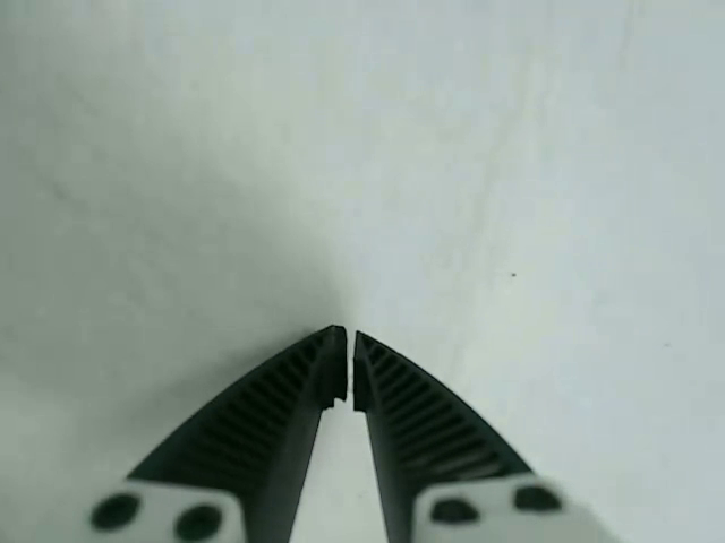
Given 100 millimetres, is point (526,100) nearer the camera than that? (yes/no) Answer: No
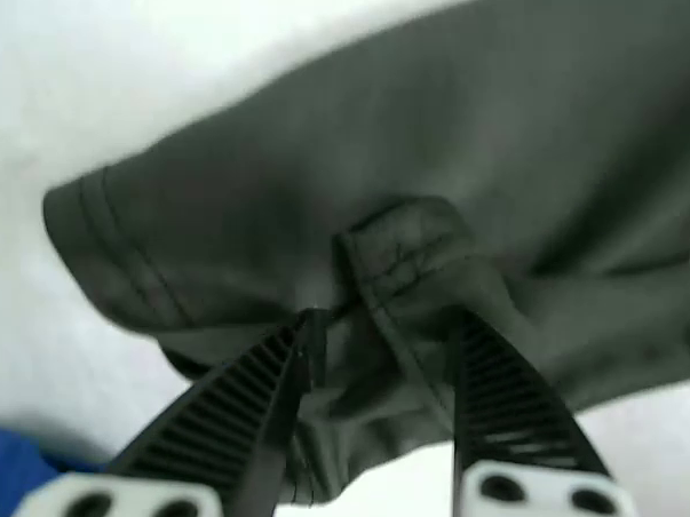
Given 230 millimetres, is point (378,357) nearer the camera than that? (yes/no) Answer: Yes
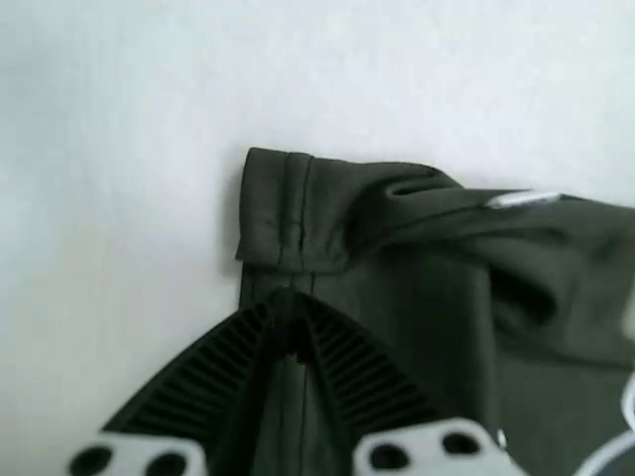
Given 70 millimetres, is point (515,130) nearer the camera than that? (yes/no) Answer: No
